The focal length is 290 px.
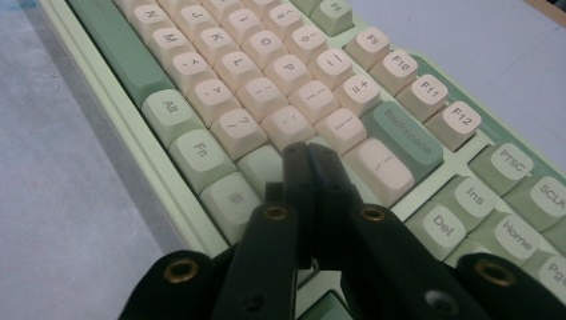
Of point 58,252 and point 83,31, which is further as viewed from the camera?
point 83,31

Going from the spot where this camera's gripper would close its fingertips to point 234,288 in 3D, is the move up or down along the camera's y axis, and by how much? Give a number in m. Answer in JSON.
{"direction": "down", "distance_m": 0.016}

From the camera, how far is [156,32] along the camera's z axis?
0.437 feet

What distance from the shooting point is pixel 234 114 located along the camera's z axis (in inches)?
4.64

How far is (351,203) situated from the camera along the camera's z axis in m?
0.08

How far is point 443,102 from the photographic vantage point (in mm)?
135

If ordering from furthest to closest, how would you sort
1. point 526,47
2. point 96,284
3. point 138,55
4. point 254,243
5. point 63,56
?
point 526,47 > point 63,56 > point 138,55 > point 96,284 > point 254,243

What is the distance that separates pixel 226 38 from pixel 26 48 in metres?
0.11

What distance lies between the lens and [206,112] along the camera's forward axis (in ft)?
0.39

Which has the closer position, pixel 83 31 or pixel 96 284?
pixel 96 284

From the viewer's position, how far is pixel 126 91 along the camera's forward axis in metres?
0.13

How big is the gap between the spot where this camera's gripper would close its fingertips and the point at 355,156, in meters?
0.02

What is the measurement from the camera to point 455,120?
0.420ft

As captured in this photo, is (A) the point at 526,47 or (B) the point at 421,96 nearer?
(B) the point at 421,96

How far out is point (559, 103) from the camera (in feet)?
0.70

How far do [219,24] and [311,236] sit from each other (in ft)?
0.40

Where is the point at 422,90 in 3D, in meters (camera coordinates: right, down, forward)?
(0.065, -0.032, 0.134)

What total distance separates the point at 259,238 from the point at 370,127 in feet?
0.27

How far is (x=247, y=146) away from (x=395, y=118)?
0.215 feet

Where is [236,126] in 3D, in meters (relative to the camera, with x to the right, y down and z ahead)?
(-0.018, -0.013, 0.115)

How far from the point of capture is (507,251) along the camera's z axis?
105 millimetres

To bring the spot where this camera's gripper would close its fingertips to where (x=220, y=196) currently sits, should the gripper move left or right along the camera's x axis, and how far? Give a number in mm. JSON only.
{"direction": "left", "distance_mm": 30}

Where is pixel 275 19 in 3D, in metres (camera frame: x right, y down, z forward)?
(-0.003, -0.072, 0.147)

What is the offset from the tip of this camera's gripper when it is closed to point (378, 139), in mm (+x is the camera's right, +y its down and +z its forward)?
(33, -15, 13)

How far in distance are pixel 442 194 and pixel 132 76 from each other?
0.14 metres

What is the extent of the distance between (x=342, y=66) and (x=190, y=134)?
7.7cm

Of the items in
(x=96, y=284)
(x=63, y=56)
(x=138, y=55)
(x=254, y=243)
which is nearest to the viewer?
(x=254, y=243)
